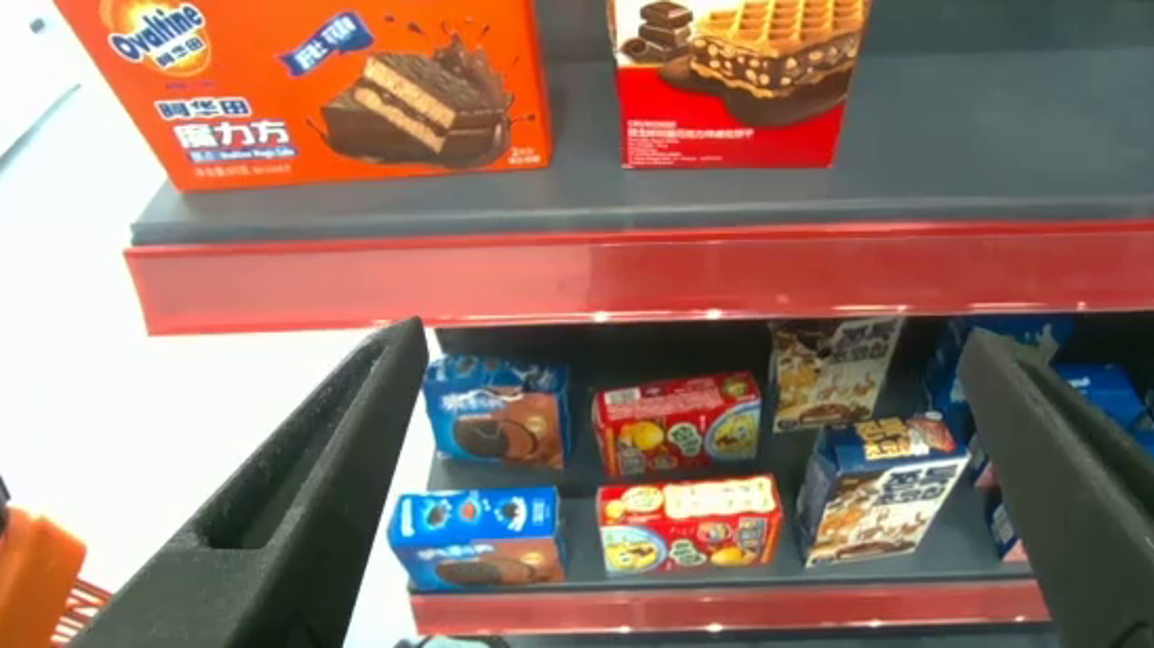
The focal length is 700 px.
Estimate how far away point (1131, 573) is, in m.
0.083
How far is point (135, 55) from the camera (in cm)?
27.1
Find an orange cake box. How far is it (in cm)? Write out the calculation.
Pixel: (310, 85)
Edges: (118, 95), (544, 95)
Size in the image = 544 - 118 = 426 px
Actual size ≈ 17.2 cm
Depth = focal length * actual size / size in the image = 700 * 17.2 / 426 = 28.3 cm
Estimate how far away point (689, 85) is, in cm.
28.2
